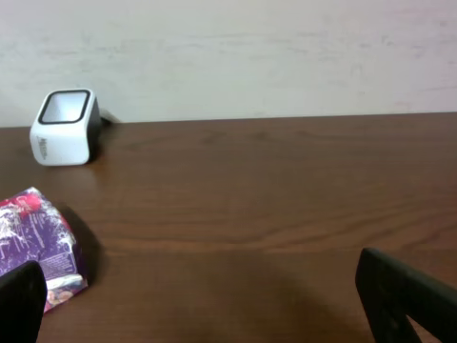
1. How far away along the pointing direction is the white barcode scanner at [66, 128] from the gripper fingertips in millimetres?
roughly 358 millimeters
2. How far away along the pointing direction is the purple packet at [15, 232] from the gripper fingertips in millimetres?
roughly 137 millimeters
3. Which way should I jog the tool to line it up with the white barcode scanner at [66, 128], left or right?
left
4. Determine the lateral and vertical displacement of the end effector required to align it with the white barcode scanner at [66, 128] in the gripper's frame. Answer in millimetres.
left 187 millimeters, down 58 millimeters
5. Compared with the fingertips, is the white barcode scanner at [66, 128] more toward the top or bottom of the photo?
top
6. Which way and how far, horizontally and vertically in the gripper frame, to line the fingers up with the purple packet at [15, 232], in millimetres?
left 148 millimeters, down 82 millimeters
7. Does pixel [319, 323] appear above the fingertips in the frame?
no
